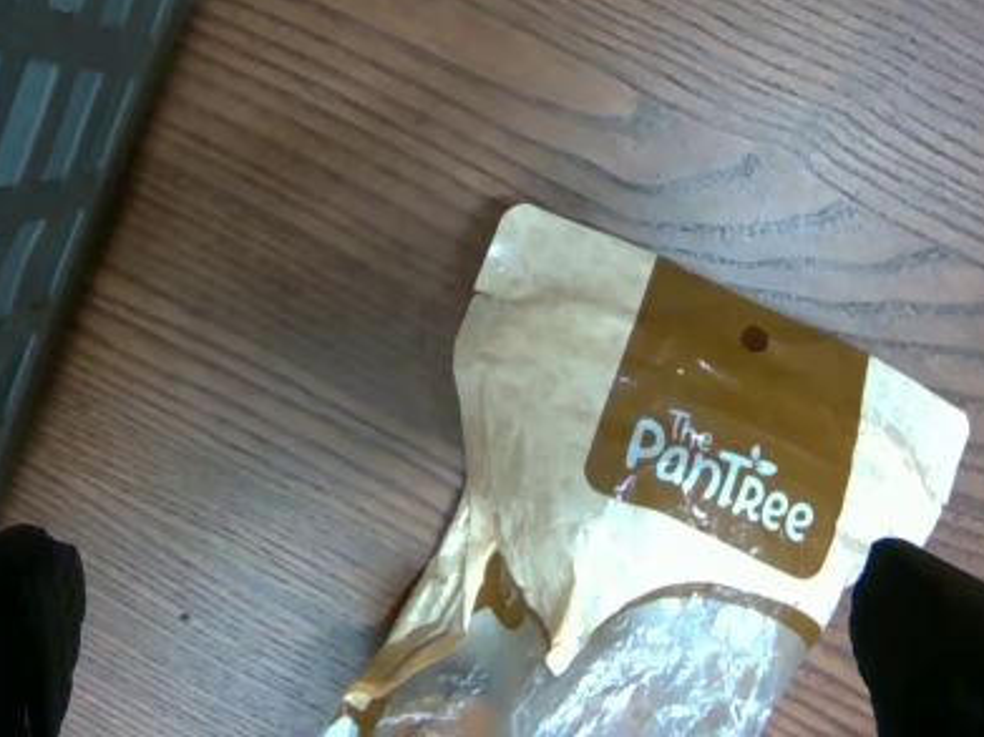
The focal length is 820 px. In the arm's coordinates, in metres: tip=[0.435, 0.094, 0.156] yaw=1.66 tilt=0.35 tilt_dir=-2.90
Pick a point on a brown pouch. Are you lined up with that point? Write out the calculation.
Brown pouch: at (703, 448)
Spot straight below the gripper: (480, 358)
Offset right in the image ≈ 0.058 m
Offset up in the image ≈ -0.020 m
Image right, in the arm's axes = (cos(yaw), sin(yaw)) = (cos(1.66), sin(1.66)) = (-0.089, 0.996)
Image up, in the arm's axes = (-sin(yaw), cos(yaw)) = (-0.996, -0.089)
Move = offset right · image right + offset up · image up = 0.058 · (-0.089, 0.996) + (-0.020) · (-0.996, -0.089) = (0.015, 0.060) m
New position = tip + move = (0.435, 0.094) + (0.015, 0.060) = (0.450, 0.154) m
Length of the move = √(0.015² + 0.060²) = 0.062 m
Lined up (within 0.02 m)? 0.062 ≥ 0.02, so no
